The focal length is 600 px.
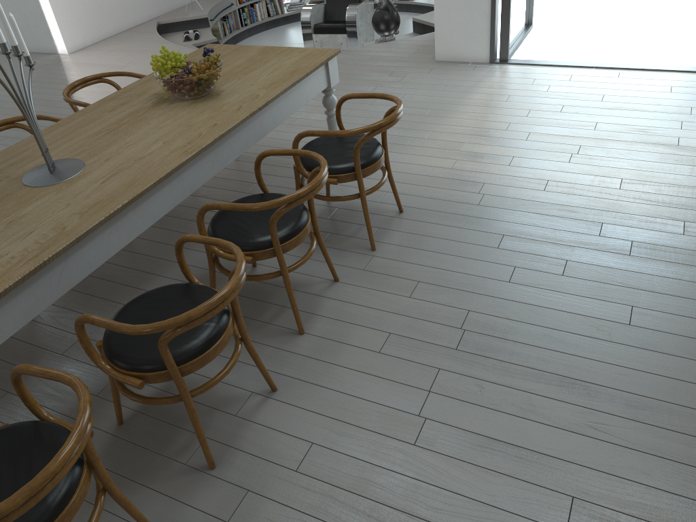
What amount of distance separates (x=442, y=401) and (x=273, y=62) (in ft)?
7.39

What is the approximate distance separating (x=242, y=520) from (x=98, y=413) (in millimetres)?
863

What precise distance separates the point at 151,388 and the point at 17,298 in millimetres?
773

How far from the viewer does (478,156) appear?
4054mm

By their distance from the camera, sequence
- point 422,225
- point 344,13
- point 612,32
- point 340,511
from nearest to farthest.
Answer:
point 340,511, point 422,225, point 612,32, point 344,13

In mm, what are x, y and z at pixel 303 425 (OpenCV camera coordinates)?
(-174, 716, 2359)

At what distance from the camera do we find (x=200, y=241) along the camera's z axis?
2253mm

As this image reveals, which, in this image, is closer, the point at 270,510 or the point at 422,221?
the point at 270,510

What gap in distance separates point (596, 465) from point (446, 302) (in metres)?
1.00

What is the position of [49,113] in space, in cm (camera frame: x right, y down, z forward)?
(-282, -122, 569)

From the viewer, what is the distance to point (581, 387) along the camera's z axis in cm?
237

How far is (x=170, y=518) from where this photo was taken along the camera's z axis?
209 centimetres

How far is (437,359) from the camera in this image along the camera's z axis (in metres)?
2.57

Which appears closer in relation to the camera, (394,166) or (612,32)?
(394,166)

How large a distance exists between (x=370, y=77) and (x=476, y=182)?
222 cm

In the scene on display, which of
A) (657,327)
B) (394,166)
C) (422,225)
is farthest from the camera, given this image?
(394,166)

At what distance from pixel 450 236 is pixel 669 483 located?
163 cm

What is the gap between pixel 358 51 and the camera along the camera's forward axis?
623 centimetres

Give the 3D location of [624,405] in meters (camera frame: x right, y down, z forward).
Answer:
(1.04, 0.61, 2.28)

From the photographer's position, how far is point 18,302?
204 centimetres

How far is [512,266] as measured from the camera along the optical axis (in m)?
3.04

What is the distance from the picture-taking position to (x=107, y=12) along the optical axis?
7.80 m

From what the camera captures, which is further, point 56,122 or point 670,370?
point 56,122
